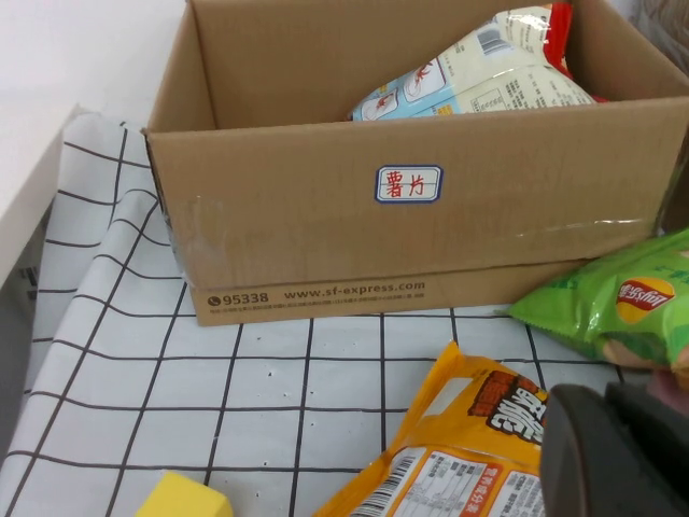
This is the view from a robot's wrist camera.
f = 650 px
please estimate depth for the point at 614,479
80 mm
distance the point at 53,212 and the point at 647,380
446 mm
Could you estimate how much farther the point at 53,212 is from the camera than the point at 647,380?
122 mm
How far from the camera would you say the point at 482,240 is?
414 mm
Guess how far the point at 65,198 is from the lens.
526 mm
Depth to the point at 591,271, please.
398 mm
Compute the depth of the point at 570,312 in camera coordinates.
385 mm
